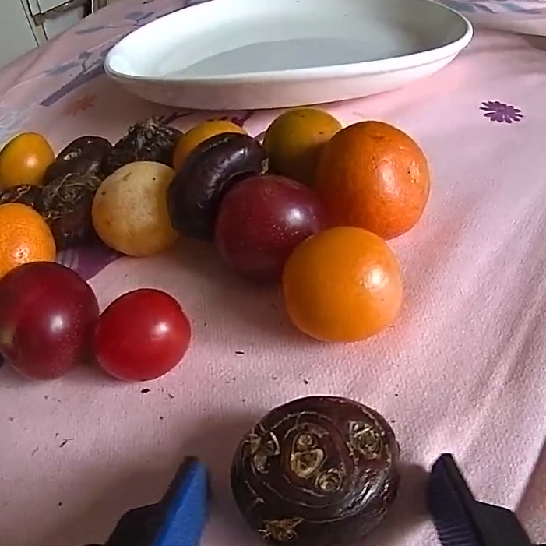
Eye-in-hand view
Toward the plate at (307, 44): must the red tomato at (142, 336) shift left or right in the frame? right
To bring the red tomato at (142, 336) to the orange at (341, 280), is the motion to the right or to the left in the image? right
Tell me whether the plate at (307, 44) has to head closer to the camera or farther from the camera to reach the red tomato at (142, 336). closer
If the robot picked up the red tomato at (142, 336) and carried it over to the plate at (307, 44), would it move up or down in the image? up
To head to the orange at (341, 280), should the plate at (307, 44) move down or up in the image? down
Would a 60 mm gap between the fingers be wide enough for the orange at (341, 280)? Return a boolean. true
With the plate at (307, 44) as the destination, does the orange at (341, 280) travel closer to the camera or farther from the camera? farther
